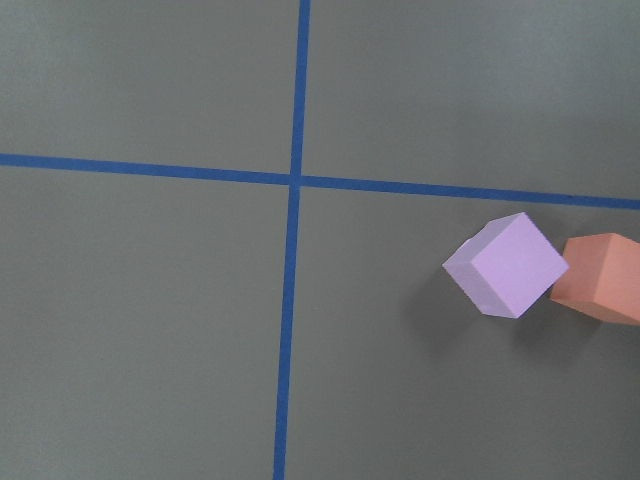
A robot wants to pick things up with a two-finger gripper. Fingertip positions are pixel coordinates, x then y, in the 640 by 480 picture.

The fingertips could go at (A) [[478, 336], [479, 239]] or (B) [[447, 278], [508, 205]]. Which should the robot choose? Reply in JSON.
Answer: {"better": "B", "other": "finger_hits_object"}

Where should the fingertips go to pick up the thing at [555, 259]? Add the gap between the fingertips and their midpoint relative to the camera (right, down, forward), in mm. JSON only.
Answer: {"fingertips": [[462, 235], [509, 321]], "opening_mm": 88, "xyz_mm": [148, 33, 414]}

